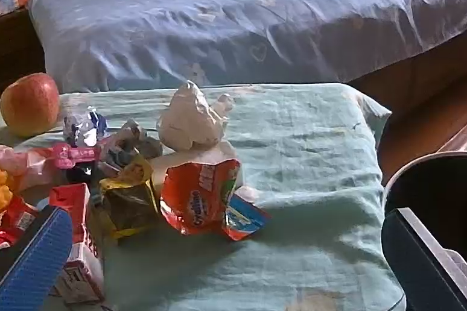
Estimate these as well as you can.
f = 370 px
the red apple depth estimate = 45.0 centimetres
width across the red snack wrapper at (194, 194) = 4.9 centimetres
the red snack wrapper at (194, 194) / the red apple at (30, 102) distance = 31.0 centimetres
the red snack wrapper at (194, 194) camera depth = 26.2 centimetres
